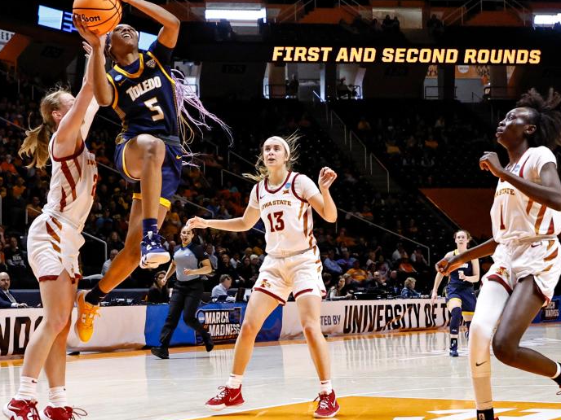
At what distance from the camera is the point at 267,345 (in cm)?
1722

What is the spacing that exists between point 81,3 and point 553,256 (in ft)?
11.0

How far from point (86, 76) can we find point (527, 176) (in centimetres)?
290

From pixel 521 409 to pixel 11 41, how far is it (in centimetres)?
2697

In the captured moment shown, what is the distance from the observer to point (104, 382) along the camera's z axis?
33.7 feet

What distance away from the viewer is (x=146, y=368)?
12072mm

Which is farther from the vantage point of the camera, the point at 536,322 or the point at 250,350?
the point at 536,322

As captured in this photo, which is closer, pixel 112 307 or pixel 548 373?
pixel 548 373

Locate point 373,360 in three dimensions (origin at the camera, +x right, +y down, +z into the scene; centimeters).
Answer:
(138, 222, 1315)

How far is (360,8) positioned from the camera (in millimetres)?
35442

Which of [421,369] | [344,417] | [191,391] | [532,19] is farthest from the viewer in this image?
[532,19]

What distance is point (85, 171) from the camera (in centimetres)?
605

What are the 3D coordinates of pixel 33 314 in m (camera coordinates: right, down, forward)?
(-3.87, 1.64, 13.89)

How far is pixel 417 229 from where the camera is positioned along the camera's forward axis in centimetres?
2942

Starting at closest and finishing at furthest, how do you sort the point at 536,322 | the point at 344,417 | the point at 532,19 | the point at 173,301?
the point at 344,417 < the point at 173,301 < the point at 536,322 < the point at 532,19

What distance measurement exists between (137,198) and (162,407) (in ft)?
8.56

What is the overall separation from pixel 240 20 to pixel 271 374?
82.8 feet

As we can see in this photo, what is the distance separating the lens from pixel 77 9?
537cm

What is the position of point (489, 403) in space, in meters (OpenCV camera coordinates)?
(1.33, 1.23, 5.67)

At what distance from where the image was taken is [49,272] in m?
5.85

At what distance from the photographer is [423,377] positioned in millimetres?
10473

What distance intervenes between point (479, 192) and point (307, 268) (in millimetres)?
25481

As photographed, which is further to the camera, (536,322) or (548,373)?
(536,322)
